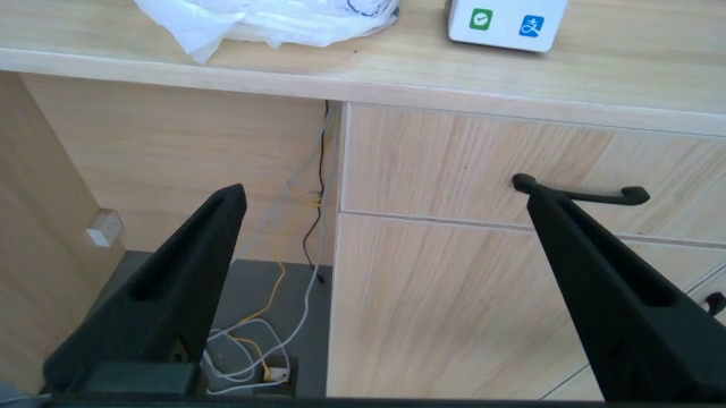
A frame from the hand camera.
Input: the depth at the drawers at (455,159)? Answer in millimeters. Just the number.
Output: 334
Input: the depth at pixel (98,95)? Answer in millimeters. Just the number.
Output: 906
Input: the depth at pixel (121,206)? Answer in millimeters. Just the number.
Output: 1195
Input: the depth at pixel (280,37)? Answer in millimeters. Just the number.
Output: 281
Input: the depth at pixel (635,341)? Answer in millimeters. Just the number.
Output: 81
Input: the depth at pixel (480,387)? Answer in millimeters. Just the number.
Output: 739
